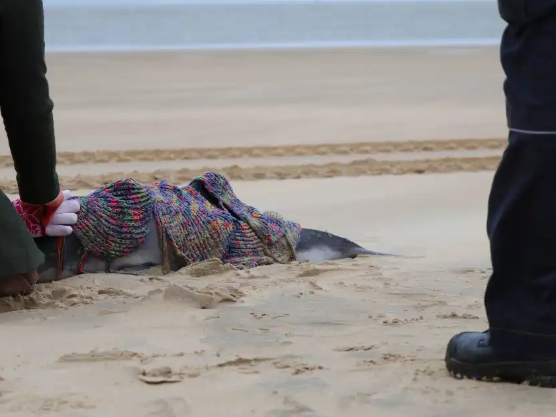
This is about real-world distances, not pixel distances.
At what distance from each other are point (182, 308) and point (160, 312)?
106 mm

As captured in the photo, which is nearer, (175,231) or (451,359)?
(451,359)

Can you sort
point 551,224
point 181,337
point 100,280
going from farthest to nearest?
point 100,280
point 181,337
point 551,224

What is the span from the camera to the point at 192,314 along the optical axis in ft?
20.0

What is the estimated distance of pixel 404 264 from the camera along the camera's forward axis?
7.99m

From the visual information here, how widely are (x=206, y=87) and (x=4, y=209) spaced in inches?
715

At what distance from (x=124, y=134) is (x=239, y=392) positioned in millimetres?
12929

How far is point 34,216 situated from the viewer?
682cm

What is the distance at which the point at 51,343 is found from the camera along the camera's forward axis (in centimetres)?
537

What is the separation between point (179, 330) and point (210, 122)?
12905 millimetres

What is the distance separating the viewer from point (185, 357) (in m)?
5.13

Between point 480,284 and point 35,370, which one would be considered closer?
point 35,370

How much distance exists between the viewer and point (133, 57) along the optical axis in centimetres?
3152

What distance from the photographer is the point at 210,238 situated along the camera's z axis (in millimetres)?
7638

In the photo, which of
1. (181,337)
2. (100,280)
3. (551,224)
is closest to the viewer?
(551,224)

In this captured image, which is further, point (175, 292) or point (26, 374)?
point (175, 292)

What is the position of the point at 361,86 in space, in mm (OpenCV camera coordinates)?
(1046, -1539, 24092)

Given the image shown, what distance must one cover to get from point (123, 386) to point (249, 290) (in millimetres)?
2223

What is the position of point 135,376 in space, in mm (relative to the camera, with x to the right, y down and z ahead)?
(-357, 420, 4785)

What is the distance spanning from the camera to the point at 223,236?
7709 millimetres

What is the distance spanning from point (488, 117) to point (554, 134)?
1497 centimetres

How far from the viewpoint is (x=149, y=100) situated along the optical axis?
2184 cm

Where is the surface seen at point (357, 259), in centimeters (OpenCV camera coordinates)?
(34, 22, 814)
